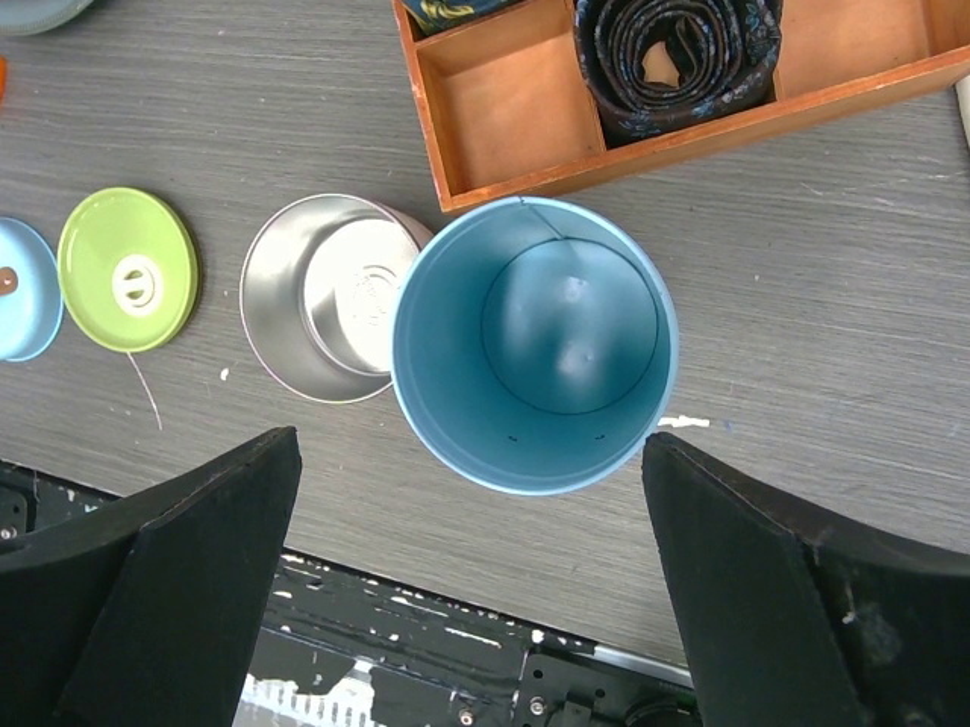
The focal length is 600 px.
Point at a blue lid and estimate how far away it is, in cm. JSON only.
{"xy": [32, 306], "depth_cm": 43.2}
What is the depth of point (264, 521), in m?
0.128
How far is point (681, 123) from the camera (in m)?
0.278
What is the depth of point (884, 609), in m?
0.059
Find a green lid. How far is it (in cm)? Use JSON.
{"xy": [126, 253], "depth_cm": 41.7}
